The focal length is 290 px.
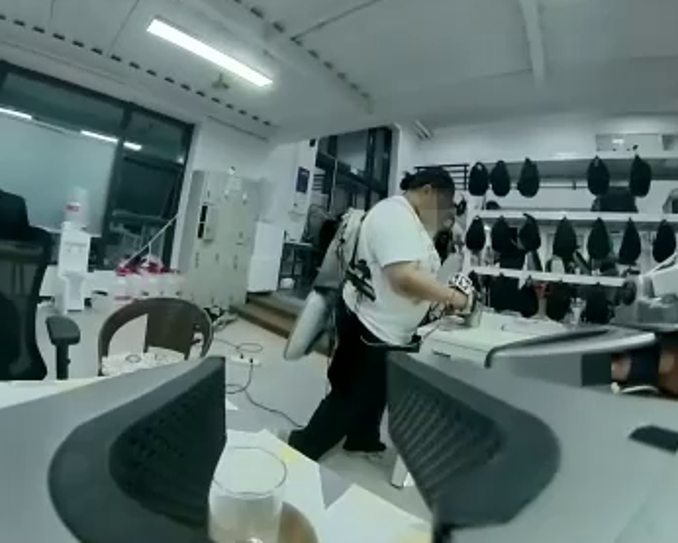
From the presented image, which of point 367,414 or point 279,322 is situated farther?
point 279,322

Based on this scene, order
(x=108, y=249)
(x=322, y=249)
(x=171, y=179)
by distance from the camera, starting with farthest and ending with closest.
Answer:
(x=322, y=249)
(x=171, y=179)
(x=108, y=249)

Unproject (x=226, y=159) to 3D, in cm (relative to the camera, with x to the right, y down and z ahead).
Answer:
(-167.8, -163.8, 397.2)

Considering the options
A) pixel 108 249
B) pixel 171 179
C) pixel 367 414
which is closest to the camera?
pixel 367 414

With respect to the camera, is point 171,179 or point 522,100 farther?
point 171,179

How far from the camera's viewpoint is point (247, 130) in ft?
13.429

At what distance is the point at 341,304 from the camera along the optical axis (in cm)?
133.6

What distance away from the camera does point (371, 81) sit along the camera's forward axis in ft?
9.329

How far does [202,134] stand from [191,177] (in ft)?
2.154

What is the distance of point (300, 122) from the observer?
4.060m

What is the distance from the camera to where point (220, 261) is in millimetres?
3692

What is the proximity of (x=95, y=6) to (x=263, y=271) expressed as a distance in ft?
12.562

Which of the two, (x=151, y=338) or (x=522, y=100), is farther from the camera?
(x=522, y=100)

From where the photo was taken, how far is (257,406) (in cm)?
184.3

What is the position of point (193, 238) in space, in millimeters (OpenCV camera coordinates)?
(-1812, -375, 3397)

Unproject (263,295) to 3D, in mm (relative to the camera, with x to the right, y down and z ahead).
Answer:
(-1137, 375, 4434)

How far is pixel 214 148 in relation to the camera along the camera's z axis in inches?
148.65

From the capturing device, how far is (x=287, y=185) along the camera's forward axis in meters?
4.983

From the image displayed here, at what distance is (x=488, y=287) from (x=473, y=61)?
2101 mm

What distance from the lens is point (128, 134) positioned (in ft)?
9.895

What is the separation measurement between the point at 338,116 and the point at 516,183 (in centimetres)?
256.2

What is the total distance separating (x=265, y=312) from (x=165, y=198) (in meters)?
2.125

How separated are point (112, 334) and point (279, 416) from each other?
108.2 centimetres
